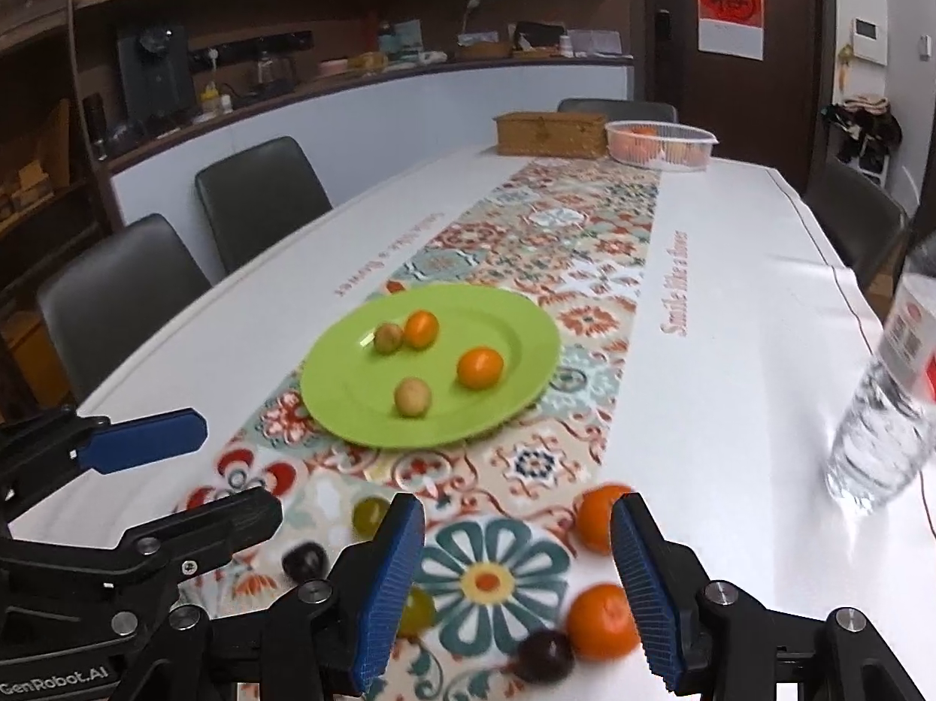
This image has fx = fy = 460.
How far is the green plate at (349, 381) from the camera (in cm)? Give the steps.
Physical size ≈ 21.3 cm
Edge pixels: (302, 398), (558, 334)
Apparent size = √((558 - 302)² + (398 - 334)²) = 264 px
Distance from the camera = focal length · physical size / apparent size = 460 · 21.3 / 264 = 37.1 cm
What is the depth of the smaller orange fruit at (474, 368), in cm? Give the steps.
Physical size ≈ 3.5 cm
Edge pixels: (456, 368), (503, 368)
Apparent size = 503 - 456 = 47 px
Distance from the camera = focal length · physical size / apparent size = 460 · 3.5 / 47 = 34.3 cm
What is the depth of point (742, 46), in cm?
161.1
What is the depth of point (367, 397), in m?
0.356
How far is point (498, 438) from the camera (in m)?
0.321
